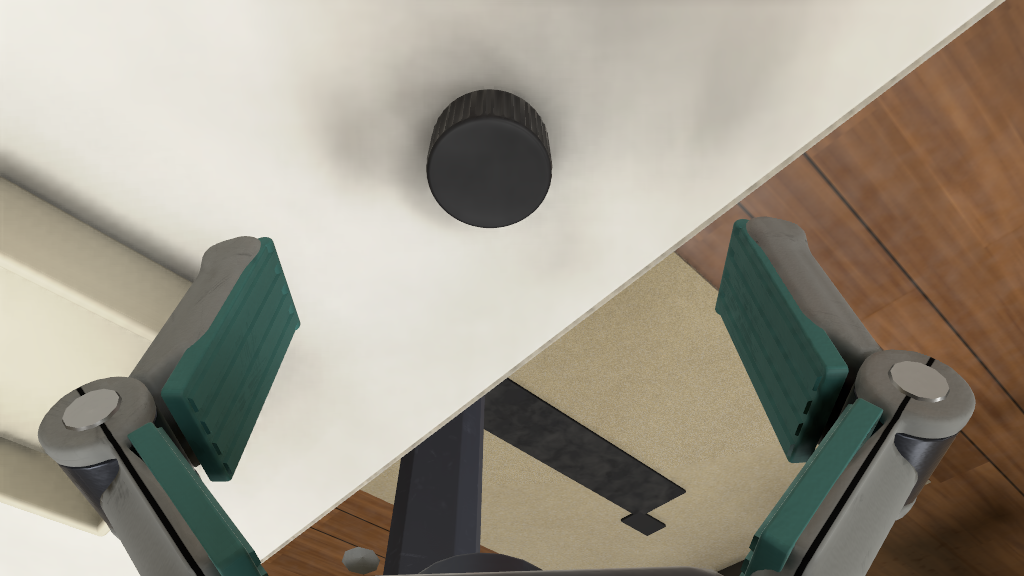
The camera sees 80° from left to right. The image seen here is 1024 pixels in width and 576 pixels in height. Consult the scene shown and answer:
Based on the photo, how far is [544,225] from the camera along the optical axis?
18.5cm

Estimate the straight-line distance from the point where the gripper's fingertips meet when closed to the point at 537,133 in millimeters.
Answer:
37

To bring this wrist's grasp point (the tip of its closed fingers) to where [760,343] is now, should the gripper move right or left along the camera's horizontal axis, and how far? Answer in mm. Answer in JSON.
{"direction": "right", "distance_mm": 49}

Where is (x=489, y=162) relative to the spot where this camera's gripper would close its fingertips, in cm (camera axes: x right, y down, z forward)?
(-0.4, -2.7, 1.6)

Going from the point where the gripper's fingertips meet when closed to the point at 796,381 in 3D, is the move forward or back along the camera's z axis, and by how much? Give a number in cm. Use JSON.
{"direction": "back", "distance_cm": 3.4}

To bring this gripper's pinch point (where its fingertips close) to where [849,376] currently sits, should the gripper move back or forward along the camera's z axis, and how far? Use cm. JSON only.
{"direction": "back", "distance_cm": 3.7}

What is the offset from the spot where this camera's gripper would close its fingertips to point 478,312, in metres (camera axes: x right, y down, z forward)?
(-0.010, 0.012, 0.070)

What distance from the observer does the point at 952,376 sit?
90 millimetres

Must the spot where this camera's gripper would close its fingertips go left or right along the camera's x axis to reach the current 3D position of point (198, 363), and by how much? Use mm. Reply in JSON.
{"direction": "left", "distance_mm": 50}

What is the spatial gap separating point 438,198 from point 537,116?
34mm

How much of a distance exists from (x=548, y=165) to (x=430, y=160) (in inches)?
1.15

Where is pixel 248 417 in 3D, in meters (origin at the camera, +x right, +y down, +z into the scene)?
(-0.050, 0.024, 0.115)

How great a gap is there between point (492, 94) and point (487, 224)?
33mm

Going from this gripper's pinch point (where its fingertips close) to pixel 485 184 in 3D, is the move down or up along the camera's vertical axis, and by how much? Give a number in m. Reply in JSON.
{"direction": "up", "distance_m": 0.023}

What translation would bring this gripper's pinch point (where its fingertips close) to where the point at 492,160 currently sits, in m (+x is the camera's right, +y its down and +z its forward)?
(-0.003, -0.028, 0.015)

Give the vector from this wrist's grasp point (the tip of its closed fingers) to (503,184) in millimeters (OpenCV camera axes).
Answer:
(-1, -23, 19)

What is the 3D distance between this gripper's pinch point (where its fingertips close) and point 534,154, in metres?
0.033

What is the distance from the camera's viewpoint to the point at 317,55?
0.153 meters

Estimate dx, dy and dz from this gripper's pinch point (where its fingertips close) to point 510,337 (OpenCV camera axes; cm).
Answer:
(0.1, 2.1, 7.7)

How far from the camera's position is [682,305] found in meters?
1.308
